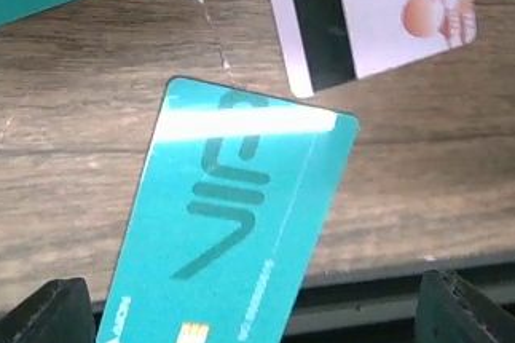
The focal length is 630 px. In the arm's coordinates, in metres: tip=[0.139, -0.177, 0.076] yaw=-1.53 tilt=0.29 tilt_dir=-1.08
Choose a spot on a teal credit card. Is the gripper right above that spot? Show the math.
Teal credit card: pixel (243, 168)
Spot straight below the gripper: (183, 142)
Error right in the picture ≈ 0.015 m
Error up in the picture ≈ -0.010 m
Picture right, in the arm's axes = (cos(yaw), sin(yaw)) = (cos(-1.53), sin(-1.53)) = (0.041, -0.999)
Picture up, in the arm's axes = (-sin(yaw), cos(yaw)) = (0.999, 0.041)
Move = error right · picture right + error up · picture up = 0.015 · (0.041, -0.999) + (-0.010) · (0.999, 0.041) = (-0.009, -0.015) m
Goal = tip + move = (0.139, -0.177) + (-0.009, -0.015) = (0.130, -0.192) m
Distance to move = √((-0.009)² + (-0.015)²) = 0.017 m
Lined up (within 0.02 m)? 0.017 < 0.02, so yes
